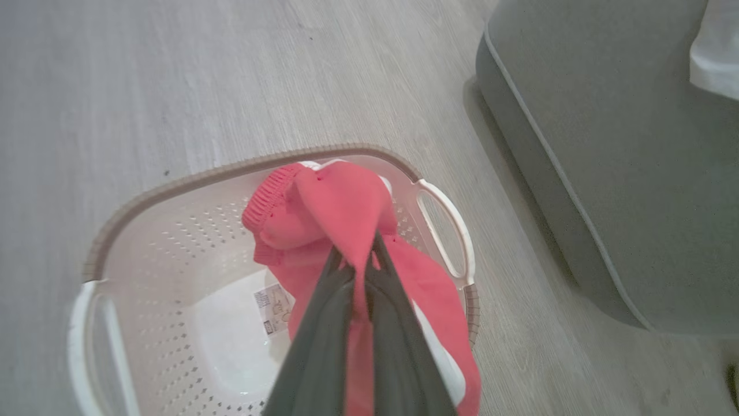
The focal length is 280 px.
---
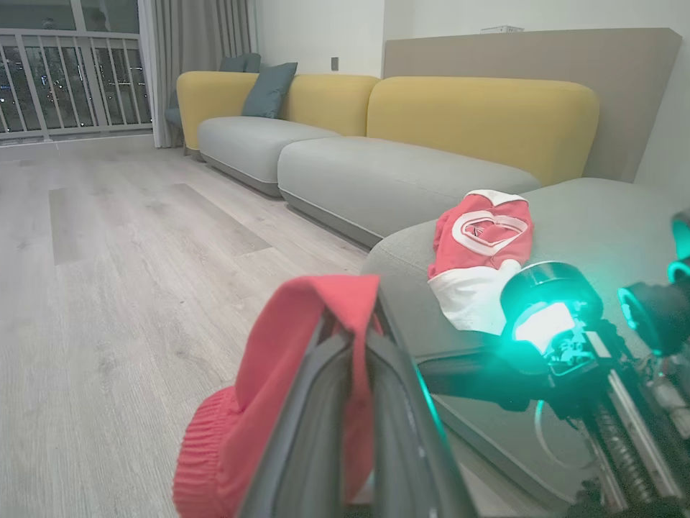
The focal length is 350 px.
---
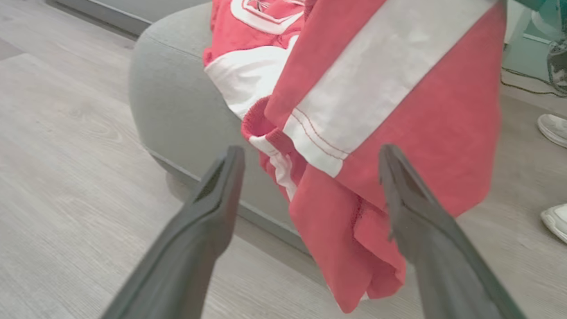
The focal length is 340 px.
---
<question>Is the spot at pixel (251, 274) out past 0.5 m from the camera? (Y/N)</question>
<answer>Y</answer>
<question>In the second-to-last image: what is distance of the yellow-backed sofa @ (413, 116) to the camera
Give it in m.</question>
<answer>roughly 1.863 m</answer>
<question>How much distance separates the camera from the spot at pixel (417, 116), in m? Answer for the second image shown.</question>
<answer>roughly 1.839 m</answer>
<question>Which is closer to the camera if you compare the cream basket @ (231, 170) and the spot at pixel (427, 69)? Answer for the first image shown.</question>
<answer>the cream basket @ (231, 170)</answer>
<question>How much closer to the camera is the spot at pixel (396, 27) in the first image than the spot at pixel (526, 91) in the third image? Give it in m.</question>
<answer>0.699 m</answer>
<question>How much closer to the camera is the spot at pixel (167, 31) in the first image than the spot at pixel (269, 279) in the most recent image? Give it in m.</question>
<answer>0.191 m</answer>
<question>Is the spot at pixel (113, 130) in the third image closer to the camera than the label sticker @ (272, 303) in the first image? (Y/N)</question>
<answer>N</answer>
